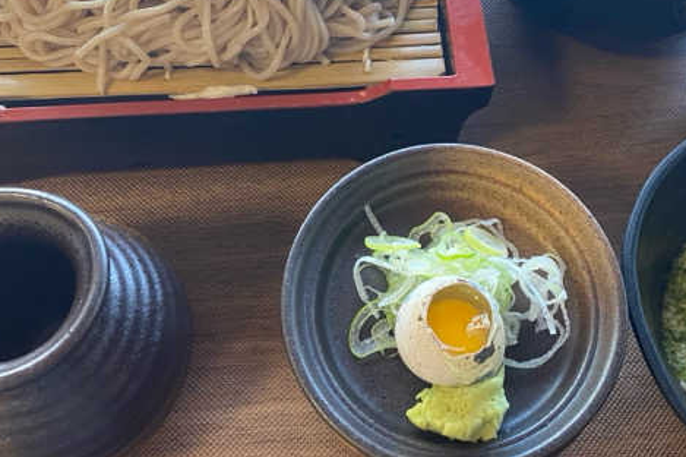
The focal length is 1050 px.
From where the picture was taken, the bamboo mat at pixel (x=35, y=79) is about 34 cm away.
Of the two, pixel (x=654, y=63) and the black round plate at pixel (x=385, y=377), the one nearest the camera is the black round plate at pixel (x=385, y=377).
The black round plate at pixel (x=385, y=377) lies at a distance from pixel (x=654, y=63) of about 17 cm.
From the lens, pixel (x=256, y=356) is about 34 cm away.
